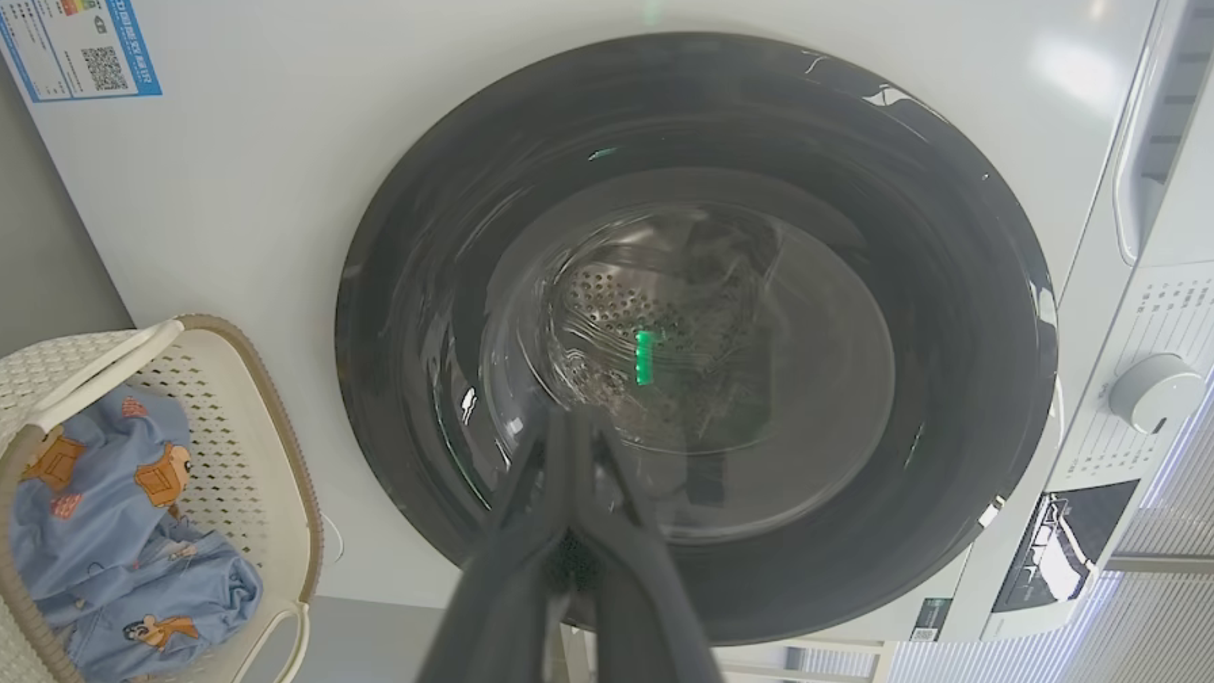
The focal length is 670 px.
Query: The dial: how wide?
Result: About 5.1 centimetres.
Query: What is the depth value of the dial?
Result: About 41.5 centimetres.
